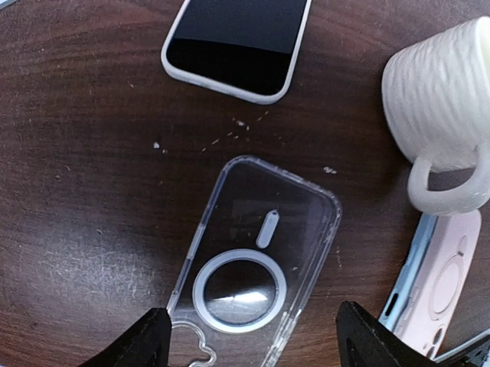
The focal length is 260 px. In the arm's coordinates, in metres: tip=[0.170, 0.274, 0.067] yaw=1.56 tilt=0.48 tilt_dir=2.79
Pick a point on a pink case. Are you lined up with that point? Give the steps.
Pink case: at (440, 283)
Going straight down, the gripper lands at: (237, 279)
Error right in the picture ≈ 0.152 m
Error up in the picture ≈ -0.024 m
Picture right, in the arm's axes = (cos(yaw), sin(yaw)) = (cos(1.56), sin(1.56)) = (0.011, 1.000)
Picture up, in the arm's axes = (-sin(yaw), cos(yaw)) = (-1.000, 0.011)
Move = error right · picture right + error up · picture up = 0.152 · (0.011, 1.000) + (-0.024) · (-1.000, 0.011) = (0.026, 0.152) m
New position = tip + move = (0.170, 0.274) + (0.026, 0.152) = (0.196, 0.426) m
Length of the move = √(0.026² + 0.152²) = 0.154 m
Lined up (within 0.02 m)? 0.154 ≥ 0.02, so no
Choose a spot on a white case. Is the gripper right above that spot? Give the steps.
White case: at (237, 42)
Going straight down, the gripper lands at: (237, 279)
Error right in the picture ≈ 0.001 m
Error up in the picture ≈ 0.137 m
Picture right, in the arm's axes = (cos(yaw), sin(yaw)) = (cos(1.56), sin(1.56)) = (0.011, 1.000)
Picture up, in the arm's axes = (-sin(yaw), cos(yaw)) = (-1.000, 0.011)
Move = error right · picture right + error up · picture up = 0.001 · (0.011, 1.000) + 0.137 · (-1.000, 0.011) = (-0.137, 0.003) m
New position = tip + move = (0.170, 0.274) + (-0.137, 0.003) = (0.033, 0.277) m
Length of the move = √((-0.137)² + 0.003²) = 0.137 m
Lined up (within 0.02 m)? 0.137 ≥ 0.02, so no
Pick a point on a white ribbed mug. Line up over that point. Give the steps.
White ribbed mug: at (444, 107)
Going straight down, the gripper lands at: (237, 279)
Error right in the picture ≈ 0.112 m
Error up in the picture ≈ 0.095 m
Picture right, in the arm's axes = (cos(yaw), sin(yaw)) = (cos(1.56), sin(1.56)) = (0.011, 1.000)
Picture up, in the arm's axes = (-sin(yaw), cos(yaw)) = (-1.000, 0.011)
Move = error right · picture right + error up · picture up = 0.112 · (0.011, 1.000) + 0.095 · (-1.000, 0.011) = (-0.094, 0.113) m
New position = tip + move = (0.170, 0.274) + (-0.094, 0.113) = (0.076, 0.387) m
Length of the move = √((-0.094)² + 0.113²) = 0.147 m
Lined up already (within 0.02 m)? 0.147 ≥ 0.02, so no
